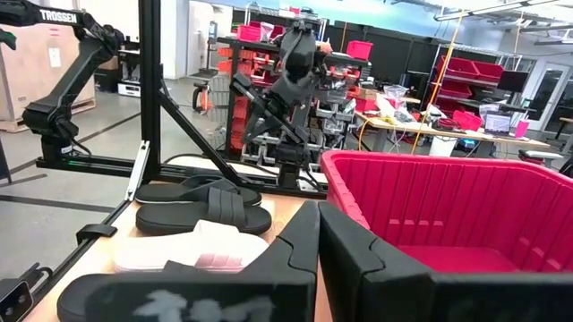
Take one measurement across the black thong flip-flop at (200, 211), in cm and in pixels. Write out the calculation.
Physical size ~ 26.5 cm
Opposite edges: (137, 211), (267, 211)
Size in the image = 267 - 137 = 130 px
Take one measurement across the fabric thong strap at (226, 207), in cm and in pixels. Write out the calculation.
Physical size ~ 7.4 cm
Opposite edges: (208, 203), (244, 212)
Size in the image = sqrt((244 - 208)**2 + (212 - 203)**2) = 37 px
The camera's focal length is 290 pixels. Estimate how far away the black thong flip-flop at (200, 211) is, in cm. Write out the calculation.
Depth = focal length * physical size / size in the image = 290 * 26.5 / 130 = 59.1 cm
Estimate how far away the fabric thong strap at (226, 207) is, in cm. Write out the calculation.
Depth = focal length * physical size / size in the image = 290 * 7.4 / 37 = 58.0 cm
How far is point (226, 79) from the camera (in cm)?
270.3
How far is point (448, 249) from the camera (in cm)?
60.7
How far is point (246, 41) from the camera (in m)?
2.448
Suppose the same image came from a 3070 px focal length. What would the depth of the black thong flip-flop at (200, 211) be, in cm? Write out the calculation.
Depth = focal length * physical size / size in the image = 3070 * 26.5 / 130 = 625.8 cm
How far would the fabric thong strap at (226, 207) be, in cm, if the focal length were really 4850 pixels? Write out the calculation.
Depth = focal length * physical size / size in the image = 4850 * 7.4 / 37 = 970.0 cm
